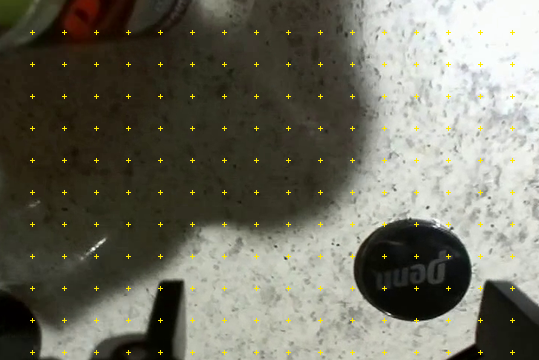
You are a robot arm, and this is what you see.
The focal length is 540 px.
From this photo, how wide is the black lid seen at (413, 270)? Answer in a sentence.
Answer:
It measures about 8.0 centimetres.
